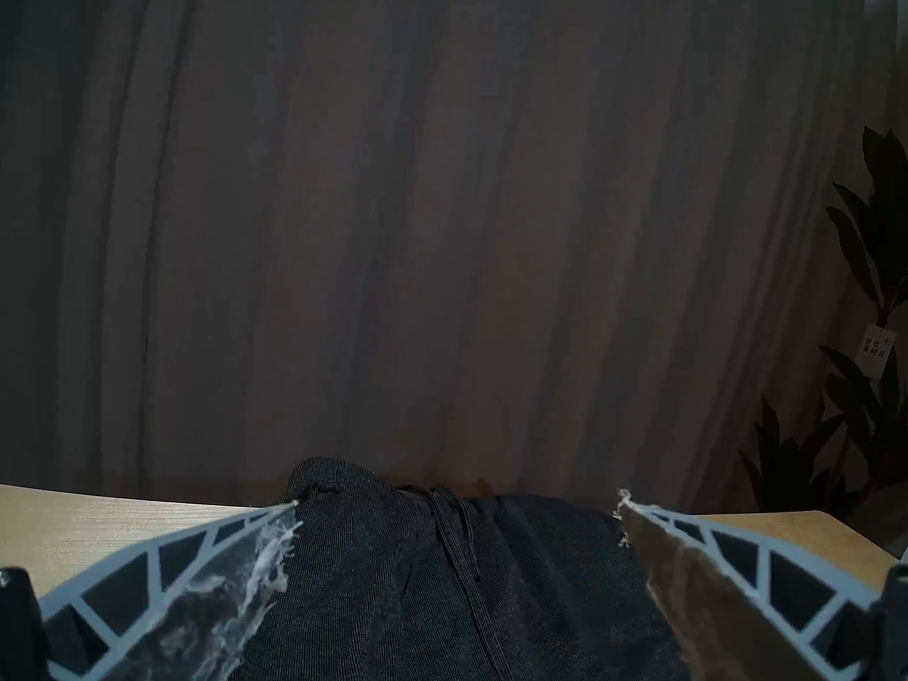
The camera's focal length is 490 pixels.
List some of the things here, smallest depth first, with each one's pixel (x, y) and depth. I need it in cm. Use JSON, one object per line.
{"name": "white tag", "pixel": [877, 344], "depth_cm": 107.4}
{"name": "green leafy plant", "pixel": [785, 478], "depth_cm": 122.2}

